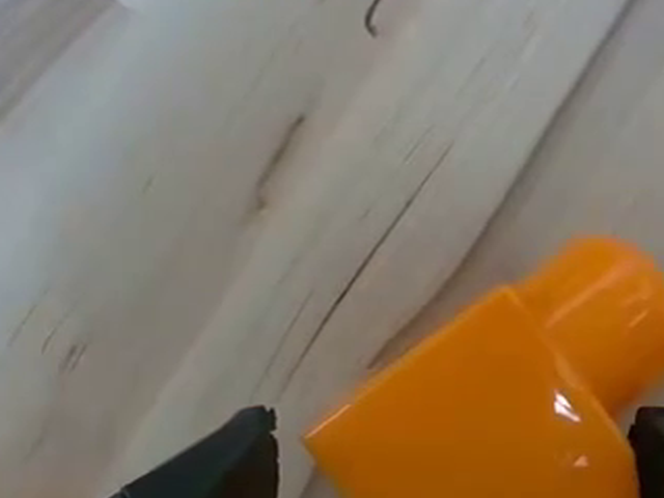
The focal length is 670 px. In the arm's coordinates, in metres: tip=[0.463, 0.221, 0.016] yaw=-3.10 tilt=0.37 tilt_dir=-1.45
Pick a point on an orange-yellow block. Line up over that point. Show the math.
Orange-yellow block: pixel (523, 449)
Going straight down, the gripper lands at: (456, 437)
Offset right in the picture ≈ 0.009 m
Offset up in the picture ≈ 0.001 m
Picture right, in the arm's axes = (cos(yaw), sin(yaw)) = (cos(-3.10), sin(-3.10)) = (-0.999, -0.042)
Picture up, in the arm's axes = (-sin(yaw), cos(yaw)) = (0.042, -0.999)
Move = offset right × picture right + offset up × picture up = 0.009 × (-0.999, -0.042) + 0.001 × (0.042, -0.999) = (-0.009, -0.001) m
Goal = tip + move = (0.463, 0.221) + (-0.009, -0.001) = (0.454, 0.220) m
Distance to move = √((-0.009)² + (-0.001)²) = 0.009 m
Lined up to begin with (within 0.02 m)? 0.009 < 0.02, so yes
